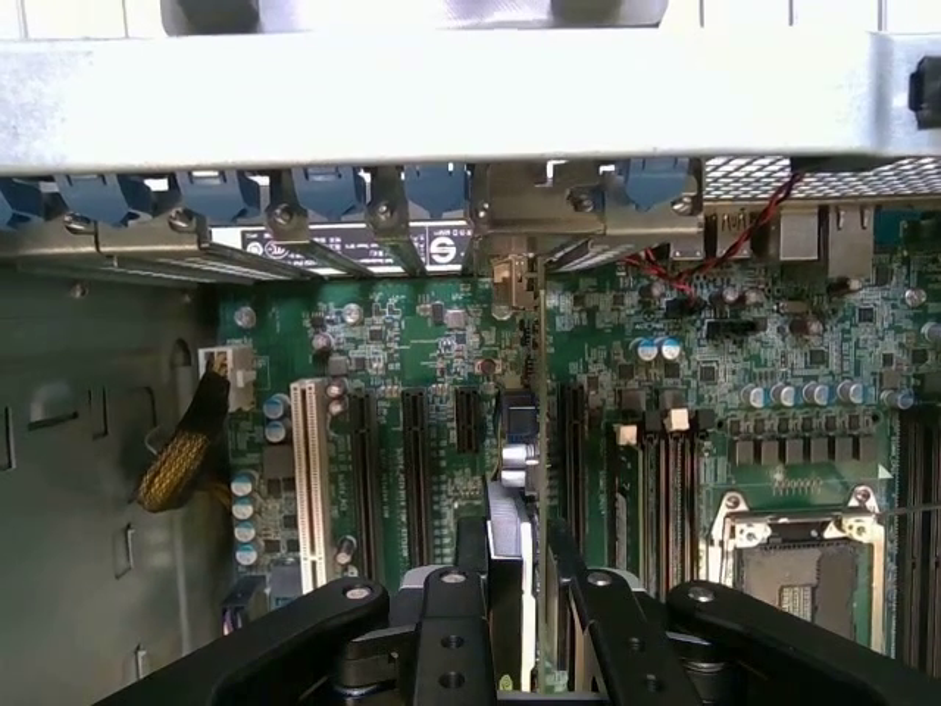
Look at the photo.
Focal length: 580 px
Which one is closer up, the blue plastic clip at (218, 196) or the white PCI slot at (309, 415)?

The blue plastic clip.

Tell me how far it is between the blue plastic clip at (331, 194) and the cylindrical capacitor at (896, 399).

Straight line: 23.7 cm.

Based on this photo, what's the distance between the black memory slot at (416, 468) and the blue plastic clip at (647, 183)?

Looks like 15.4 cm.

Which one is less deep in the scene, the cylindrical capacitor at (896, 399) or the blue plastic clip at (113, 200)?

Should be the blue plastic clip.

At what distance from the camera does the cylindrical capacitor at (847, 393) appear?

Depth: 22.8 cm.

